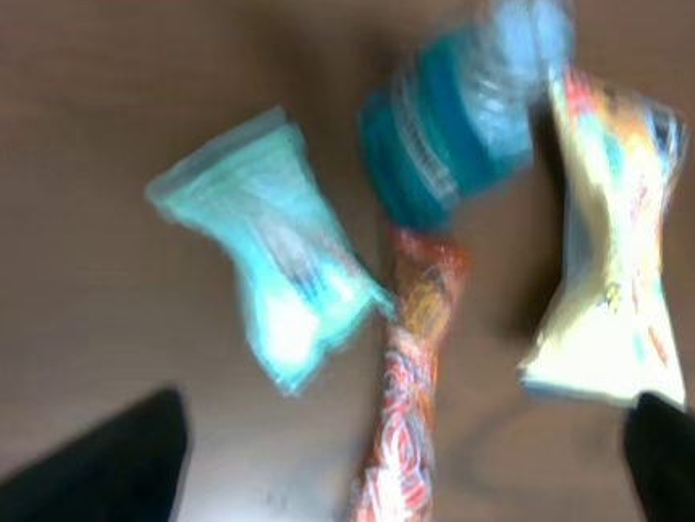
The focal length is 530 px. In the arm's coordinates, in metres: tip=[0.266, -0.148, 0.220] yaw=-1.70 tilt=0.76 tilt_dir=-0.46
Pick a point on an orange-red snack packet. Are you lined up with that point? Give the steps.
Orange-red snack packet: at (396, 490)
Spot straight below the gripper: (288, 382)
Error right in the image ≈ 0.061 m
Error up in the image ≈ -0.056 m
Image right, in the arm's axes = (cos(yaw), sin(yaw)) = (cos(-1.70), sin(-1.70)) = (-0.129, -0.992)
Image up, in the arm's axes = (-sin(yaw), cos(yaw)) = (0.992, -0.129)
Move = error right × image right + error up × image up = 0.061 × (-0.129, -0.992) + (-0.056) × (0.992, -0.129) = (-0.063, -0.053) m
Goal = tip + move = (0.266, -0.148) + (-0.063, -0.053) = (0.203, -0.201) m
Distance to move = √((-0.063)² + (-0.053)²) = 0.082 m
Lined up (within 0.02 m)? 0.082 ≥ 0.02, so no
